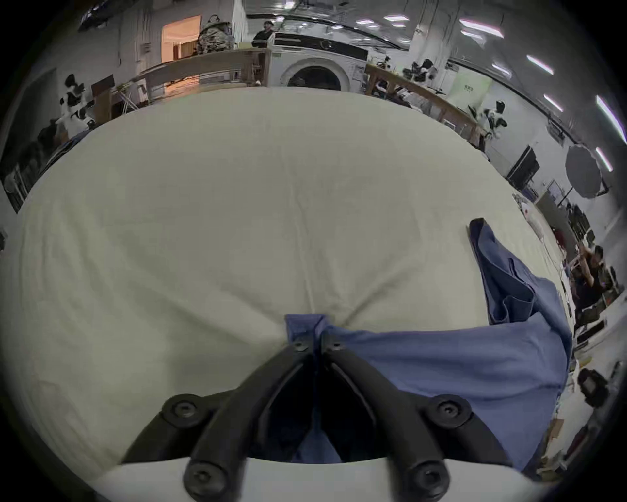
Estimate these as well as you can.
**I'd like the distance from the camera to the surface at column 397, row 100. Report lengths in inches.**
That's 110.0 inches.

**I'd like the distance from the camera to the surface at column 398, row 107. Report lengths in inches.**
That's 23.8 inches.

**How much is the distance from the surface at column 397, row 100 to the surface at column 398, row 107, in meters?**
That's roughly 3.625 meters.

